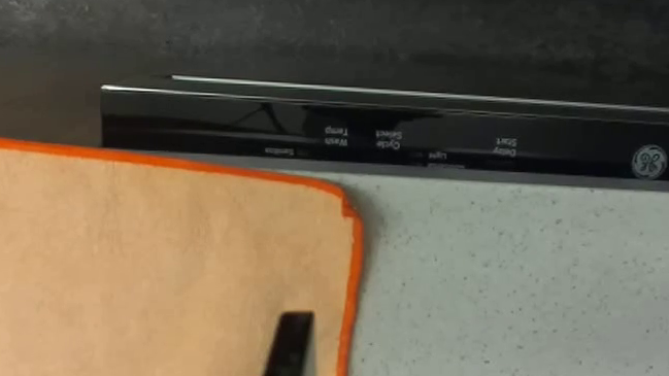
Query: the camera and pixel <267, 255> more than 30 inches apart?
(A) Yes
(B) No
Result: B
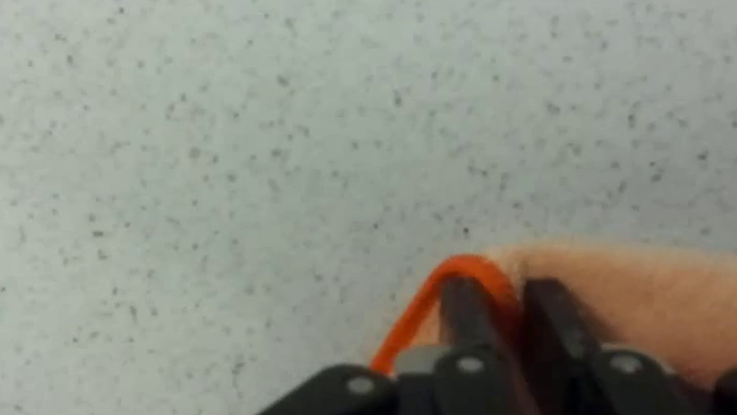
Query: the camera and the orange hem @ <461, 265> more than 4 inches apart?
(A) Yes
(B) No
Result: A
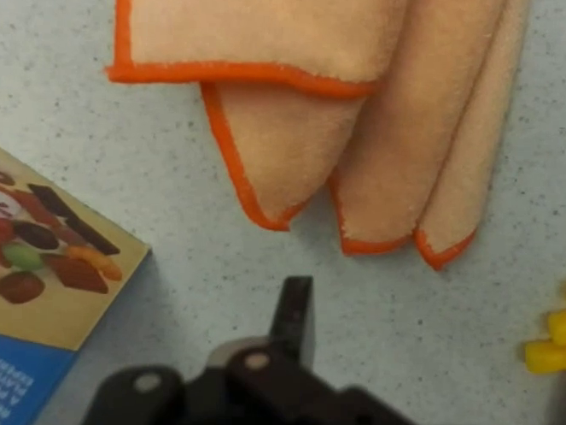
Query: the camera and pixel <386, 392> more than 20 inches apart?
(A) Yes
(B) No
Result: B
